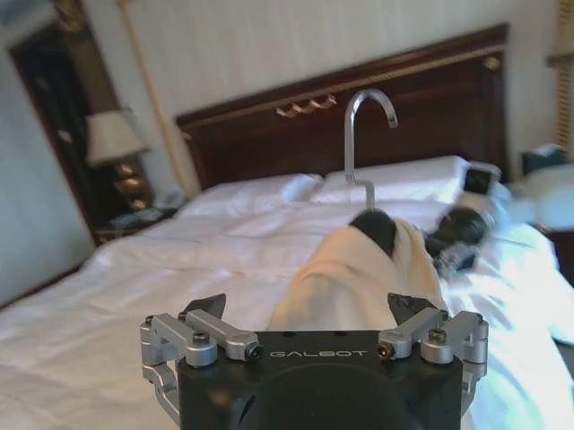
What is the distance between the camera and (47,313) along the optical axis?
1277 mm

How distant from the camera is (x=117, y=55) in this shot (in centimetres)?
252.4

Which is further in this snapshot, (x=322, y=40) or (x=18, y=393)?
(x=322, y=40)

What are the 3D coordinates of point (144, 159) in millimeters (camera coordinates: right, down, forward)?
(-1151, -478, 2816)

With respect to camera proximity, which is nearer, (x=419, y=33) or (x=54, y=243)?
(x=419, y=33)

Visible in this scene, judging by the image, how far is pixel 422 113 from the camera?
1.739 m

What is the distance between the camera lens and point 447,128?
1714 millimetres

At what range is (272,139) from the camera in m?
2.170

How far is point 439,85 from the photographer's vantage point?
1654 millimetres

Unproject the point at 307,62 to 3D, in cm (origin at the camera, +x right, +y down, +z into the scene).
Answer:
(10.1, -86.5, 193.3)

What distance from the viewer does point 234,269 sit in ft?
3.988

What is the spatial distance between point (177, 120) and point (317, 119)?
1040 millimetres

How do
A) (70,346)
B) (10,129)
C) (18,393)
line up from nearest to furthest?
(18,393) → (70,346) → (10,129)

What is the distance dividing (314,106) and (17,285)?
3026 mm

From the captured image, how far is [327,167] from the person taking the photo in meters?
2.081

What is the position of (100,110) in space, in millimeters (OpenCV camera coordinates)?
(-1510, -877, 2819)

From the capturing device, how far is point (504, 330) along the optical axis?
2.247 feet

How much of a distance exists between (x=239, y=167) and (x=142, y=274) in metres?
1.137

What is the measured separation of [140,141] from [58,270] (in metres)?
1.737

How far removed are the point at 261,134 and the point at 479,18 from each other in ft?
4.103

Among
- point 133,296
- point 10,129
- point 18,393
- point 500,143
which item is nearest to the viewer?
point 18,393

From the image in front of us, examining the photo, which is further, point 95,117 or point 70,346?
point 95,117

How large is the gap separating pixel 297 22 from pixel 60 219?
2939 mm
